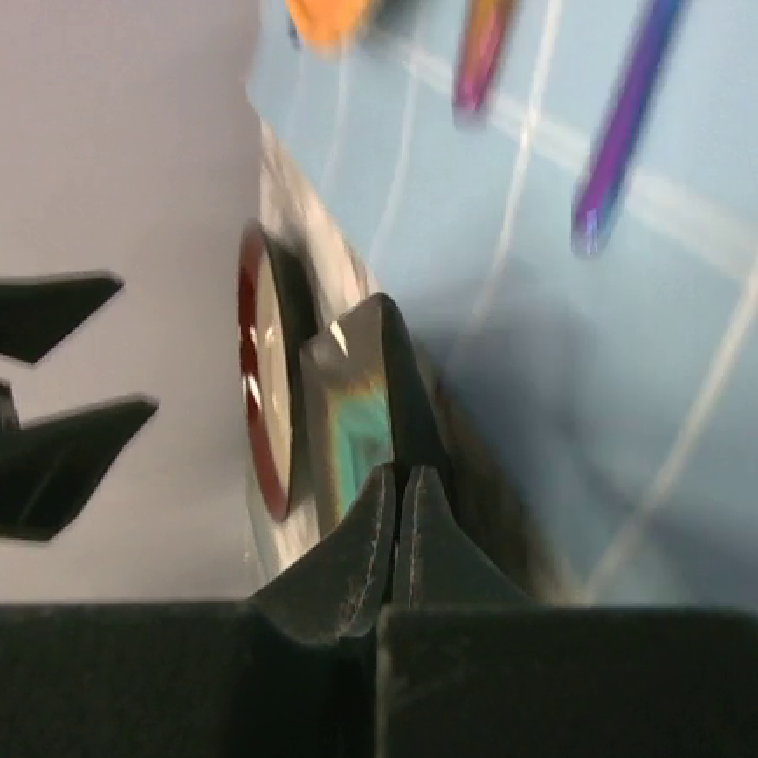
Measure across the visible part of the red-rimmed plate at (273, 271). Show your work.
Actual size ≈ 19.0 cm
Edge pixels: (276, 241), (276, 519)
Apparent size = 519 - 241 = 278 px
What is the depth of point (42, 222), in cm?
52.8
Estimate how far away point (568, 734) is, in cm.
3.0
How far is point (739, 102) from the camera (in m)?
0.114
